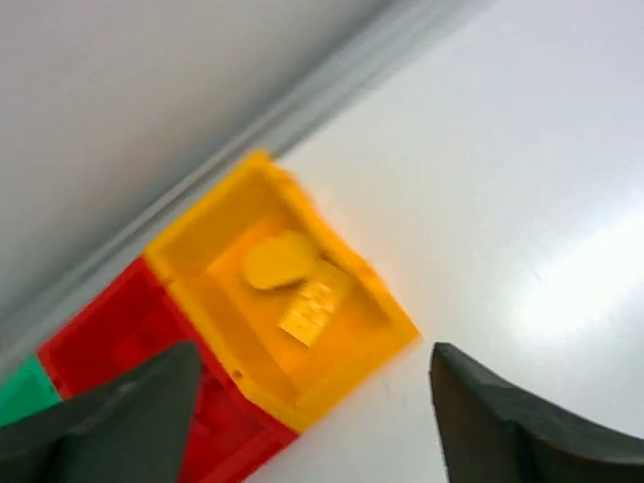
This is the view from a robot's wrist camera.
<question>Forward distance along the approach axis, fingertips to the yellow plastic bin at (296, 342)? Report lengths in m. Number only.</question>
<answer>0.151</answer>
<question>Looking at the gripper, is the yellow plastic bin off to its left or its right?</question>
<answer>left</answer>
